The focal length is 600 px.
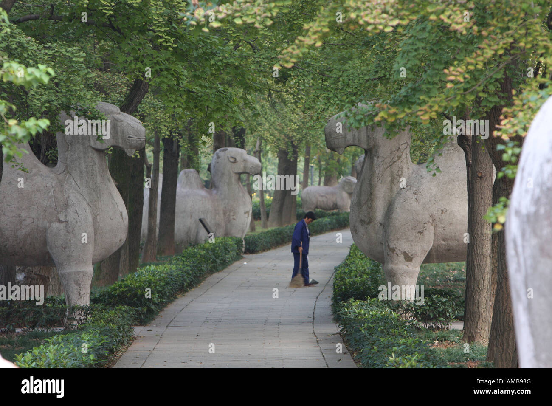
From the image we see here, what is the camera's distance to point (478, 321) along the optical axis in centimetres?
896

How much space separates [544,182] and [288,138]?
28887mm

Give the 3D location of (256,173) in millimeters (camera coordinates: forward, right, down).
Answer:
(20078, -646, -987)

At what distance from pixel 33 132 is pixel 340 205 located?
136 ft

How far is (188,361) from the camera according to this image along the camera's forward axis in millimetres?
7883

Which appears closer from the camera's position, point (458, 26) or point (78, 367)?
point (458, 26)

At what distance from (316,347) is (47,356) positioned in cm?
408

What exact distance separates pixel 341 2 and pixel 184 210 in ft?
53.4

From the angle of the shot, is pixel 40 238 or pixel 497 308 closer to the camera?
pixel 497 308

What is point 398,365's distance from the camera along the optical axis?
5914 mm

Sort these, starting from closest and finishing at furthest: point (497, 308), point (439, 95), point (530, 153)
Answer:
point (530, 153) < point (439, 95) < point (497, 308)

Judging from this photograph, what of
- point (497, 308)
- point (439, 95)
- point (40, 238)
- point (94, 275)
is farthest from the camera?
point (94, 275)

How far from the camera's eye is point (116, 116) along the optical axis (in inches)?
396

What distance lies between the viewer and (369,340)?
7.56 metres

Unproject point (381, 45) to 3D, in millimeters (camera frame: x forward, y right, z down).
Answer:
(8445, 1490, -2219)

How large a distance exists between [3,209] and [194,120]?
5.11 metres

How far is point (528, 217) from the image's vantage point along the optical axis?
2.94 metres

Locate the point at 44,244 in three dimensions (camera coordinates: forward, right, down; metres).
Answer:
(9.77, -3.76, 0.67)

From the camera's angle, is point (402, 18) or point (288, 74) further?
point (288, 74)

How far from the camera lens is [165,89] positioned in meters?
10.1

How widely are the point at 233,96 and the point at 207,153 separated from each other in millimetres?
21984

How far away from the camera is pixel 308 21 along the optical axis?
10.1m

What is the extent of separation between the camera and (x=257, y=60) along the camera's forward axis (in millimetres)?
12922
